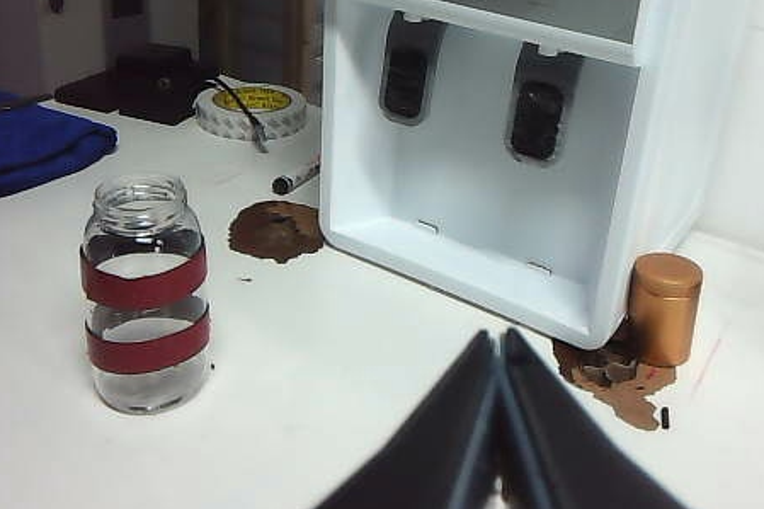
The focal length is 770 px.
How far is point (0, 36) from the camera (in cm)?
191.0
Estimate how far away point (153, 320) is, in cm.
41.6
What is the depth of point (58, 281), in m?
0.55
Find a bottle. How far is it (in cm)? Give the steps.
Location: (142, 257)
Edge pixels: (137, 175), (152, 411)
Size in pixels = sqrt((152 - 137)^2 + (411 - 175)^2) = 236 px
Physical size: about 13.4 cm
Distance = focal length * physical size / size in pixels = 770 * 13.4 / 236 = 43.7 cm
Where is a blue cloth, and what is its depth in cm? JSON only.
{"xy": [5, 152], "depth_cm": 66.9}
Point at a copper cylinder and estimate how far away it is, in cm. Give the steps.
Location: (664, 300)
Edge pixels: (652, 365), (671, 254)
Size in pixels = sqrt((671 - 652)^2 + (365 - 254)^2) = 113 px
Physical size: about 7.8 cm
Distance = focal length * physical size / size in pixels = 770 * 7.8 / 113 = 53.2 cm
